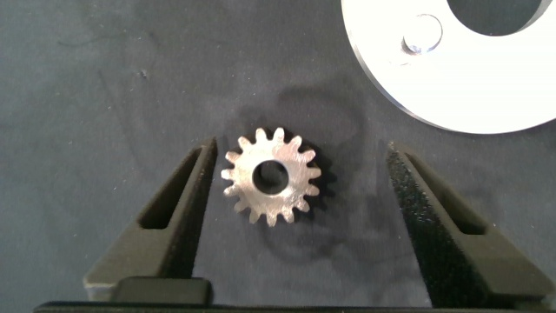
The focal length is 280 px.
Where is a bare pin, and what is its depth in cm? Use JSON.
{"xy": [420, 36], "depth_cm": 11.0}
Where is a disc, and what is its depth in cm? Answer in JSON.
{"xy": [470, 96], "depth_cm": 12.9}
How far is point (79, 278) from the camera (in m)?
0.151
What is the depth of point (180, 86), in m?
0.136
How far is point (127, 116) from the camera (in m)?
0.138
